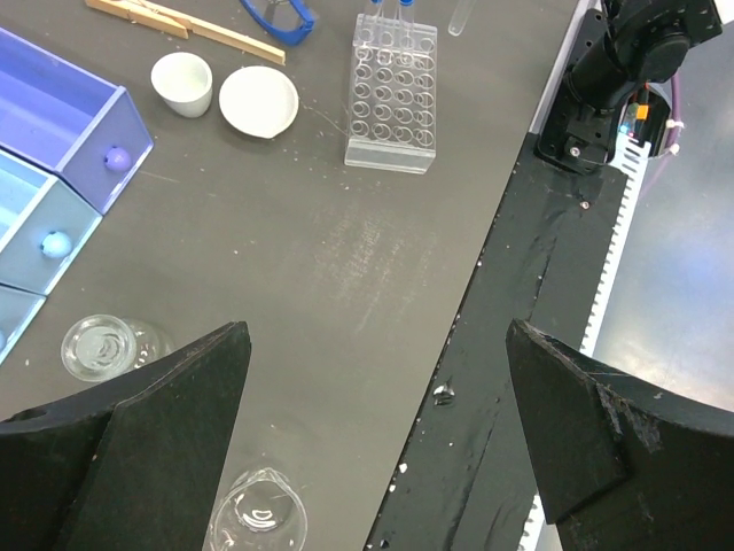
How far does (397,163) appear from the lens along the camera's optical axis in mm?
405

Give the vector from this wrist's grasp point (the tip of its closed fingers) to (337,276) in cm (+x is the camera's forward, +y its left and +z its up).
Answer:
(23.2, 3.1, 1.9)

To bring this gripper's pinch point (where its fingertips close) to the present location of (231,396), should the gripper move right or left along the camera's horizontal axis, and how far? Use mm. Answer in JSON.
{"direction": "left", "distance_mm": 43}

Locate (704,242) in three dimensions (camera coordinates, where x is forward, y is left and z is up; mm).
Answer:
(451, -338, 34)

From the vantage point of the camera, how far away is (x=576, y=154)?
17.11 inches

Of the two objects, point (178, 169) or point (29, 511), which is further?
point (178, 169)

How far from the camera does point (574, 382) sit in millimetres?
97

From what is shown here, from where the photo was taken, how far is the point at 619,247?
0.43 metres

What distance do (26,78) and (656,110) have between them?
0.60 meters

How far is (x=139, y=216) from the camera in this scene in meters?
0.36

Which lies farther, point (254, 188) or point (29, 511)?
point (254, 188)

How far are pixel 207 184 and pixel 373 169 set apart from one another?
0.15 metres

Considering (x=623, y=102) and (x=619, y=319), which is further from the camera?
(x=623, y=102)

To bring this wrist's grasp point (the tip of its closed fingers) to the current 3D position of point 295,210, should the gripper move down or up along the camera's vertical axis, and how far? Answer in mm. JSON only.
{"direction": "up", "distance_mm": 76}

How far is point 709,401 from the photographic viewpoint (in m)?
0.41

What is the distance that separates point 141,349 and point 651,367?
439mm

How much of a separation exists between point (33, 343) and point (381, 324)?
264 mm

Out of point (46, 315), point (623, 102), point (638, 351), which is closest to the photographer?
point (46, 315)

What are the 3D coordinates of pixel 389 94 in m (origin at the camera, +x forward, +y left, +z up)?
(0.394, -0.014, 0.160)

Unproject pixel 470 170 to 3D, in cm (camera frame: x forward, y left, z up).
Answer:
(42.6, -9.3, 10.1)

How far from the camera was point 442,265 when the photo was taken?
0.40 meters

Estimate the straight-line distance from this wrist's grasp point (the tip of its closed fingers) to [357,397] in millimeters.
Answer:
226

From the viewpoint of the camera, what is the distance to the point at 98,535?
74 millimetres

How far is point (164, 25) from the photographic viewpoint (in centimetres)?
39.4

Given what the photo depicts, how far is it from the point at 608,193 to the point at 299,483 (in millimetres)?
390

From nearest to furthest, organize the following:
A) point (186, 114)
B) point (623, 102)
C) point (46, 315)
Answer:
1. point (46, 315)
2. point (186, 114)
3. point (623, 102)
